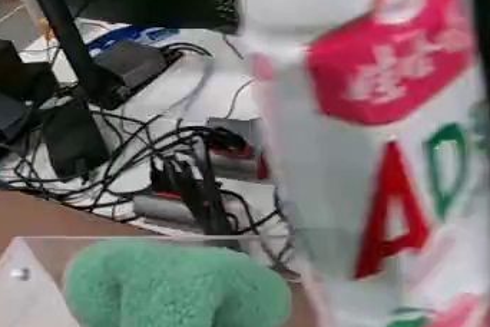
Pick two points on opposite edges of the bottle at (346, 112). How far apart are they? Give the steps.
Actual span ≈ 5.4 cm
Opposite edges: (265, 131), (482, 81)
Span in pixels = √((482 - 265)² + (131 - 81)²) = 223 px
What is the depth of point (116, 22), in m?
0.95
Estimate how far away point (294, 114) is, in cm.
13.5
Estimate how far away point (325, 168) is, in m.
0.14
